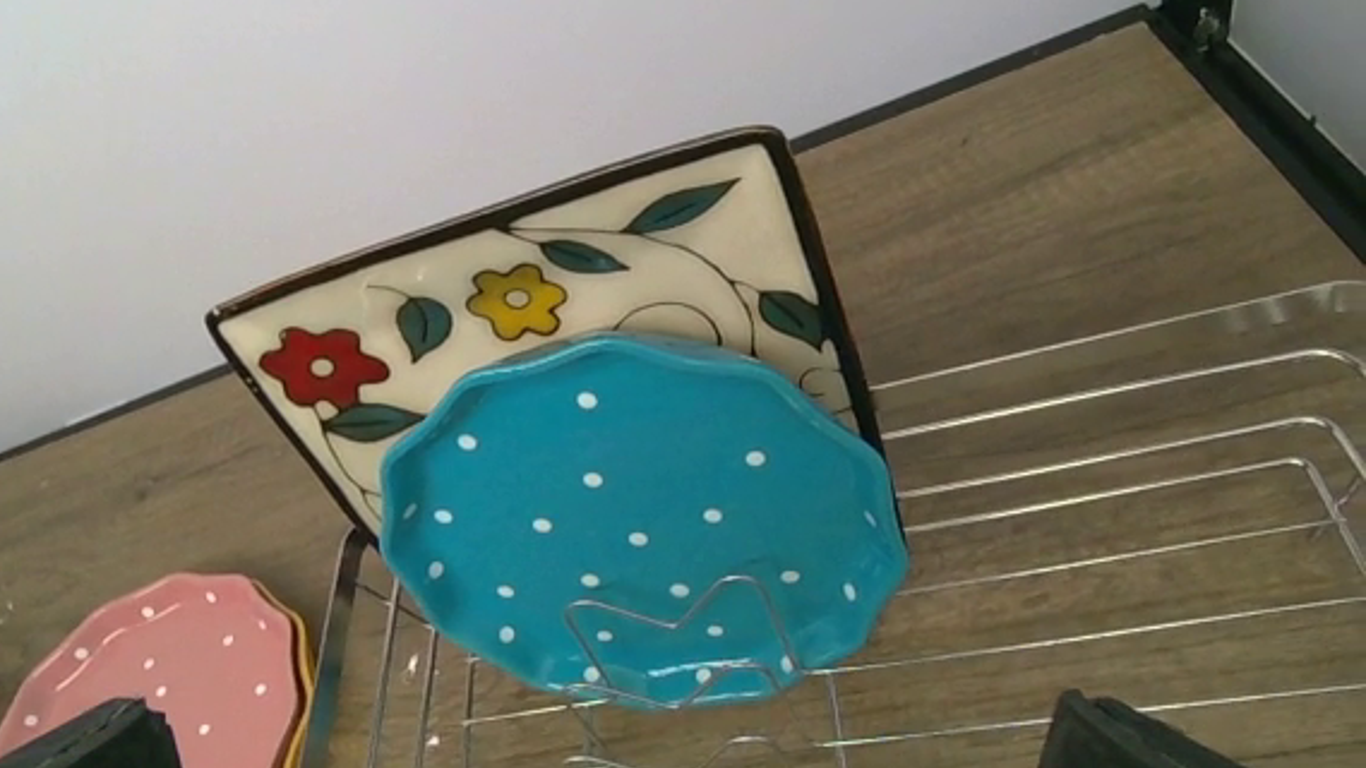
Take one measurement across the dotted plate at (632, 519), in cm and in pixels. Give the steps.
Actual size ~ 18.9 cm
Edges: (385, 511), (899, 528)
Size in pixels = sqrt((899 - 385)**2 + (528 - 511)**2) = 514 px
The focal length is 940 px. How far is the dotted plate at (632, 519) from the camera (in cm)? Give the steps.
Depth = focal length * actual size / size in pixels = 940 * 18.9 / 514 = 34.6 cm
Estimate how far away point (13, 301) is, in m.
0.690
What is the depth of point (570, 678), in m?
0.415
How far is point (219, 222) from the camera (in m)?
0.655
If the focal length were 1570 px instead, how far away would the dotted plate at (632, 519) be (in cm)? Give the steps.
Depth = focal length * actual size / size in pixels = 1570 * 18.9 / 514 = 57.7 cm
